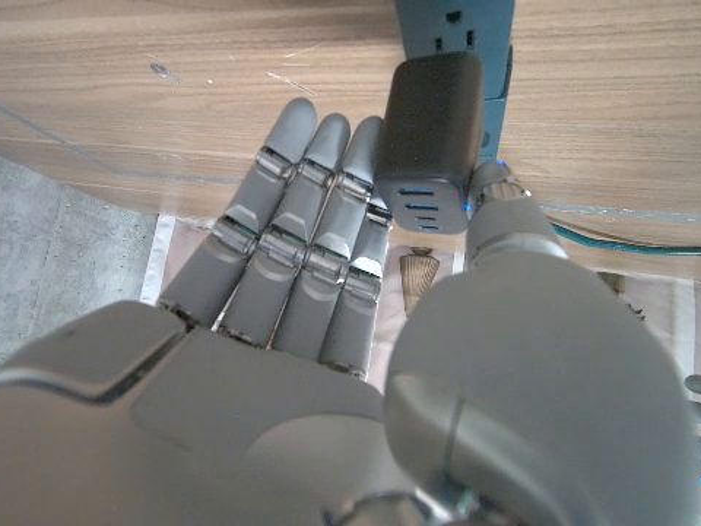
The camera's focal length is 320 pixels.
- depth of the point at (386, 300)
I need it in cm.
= 67.2
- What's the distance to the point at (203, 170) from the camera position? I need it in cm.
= 43.1
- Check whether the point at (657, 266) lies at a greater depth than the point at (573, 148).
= Yes.
